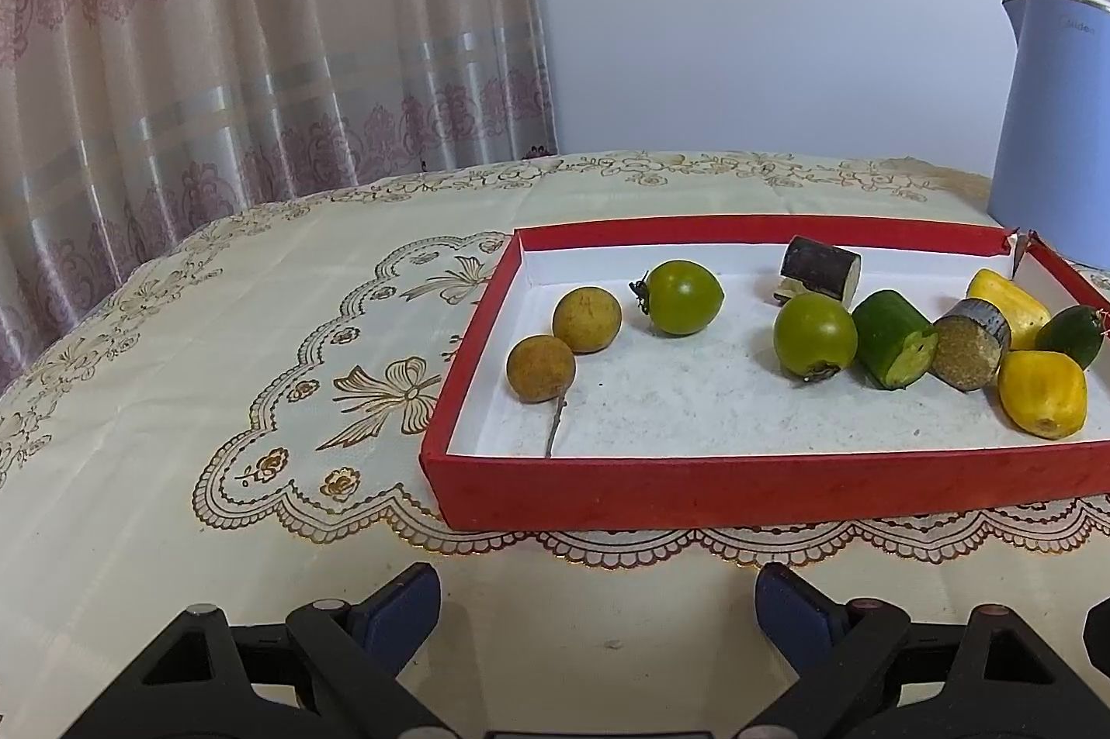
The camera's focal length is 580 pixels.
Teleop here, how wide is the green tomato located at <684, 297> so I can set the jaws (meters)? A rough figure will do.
0.04 m
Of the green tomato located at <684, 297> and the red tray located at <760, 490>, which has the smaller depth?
the red tray
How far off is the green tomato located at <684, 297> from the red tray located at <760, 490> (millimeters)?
113 mm
